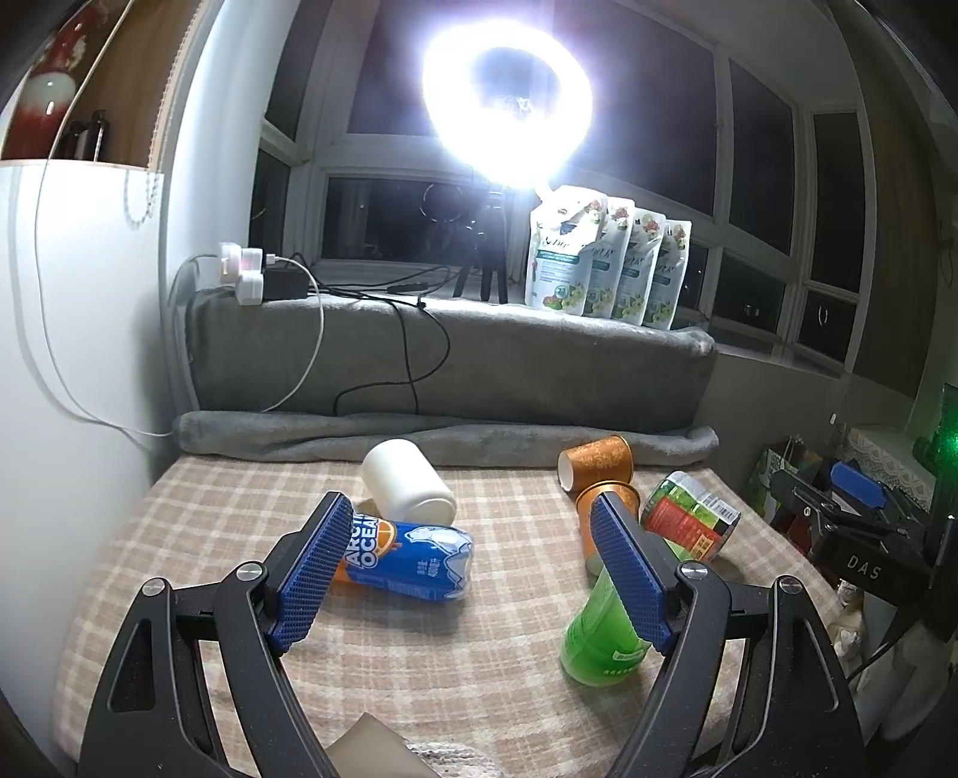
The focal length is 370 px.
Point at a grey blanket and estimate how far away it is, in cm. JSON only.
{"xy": [447, 441], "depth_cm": 47.1}
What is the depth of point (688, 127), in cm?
103.2
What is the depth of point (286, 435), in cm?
43.0
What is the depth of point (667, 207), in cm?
115.8
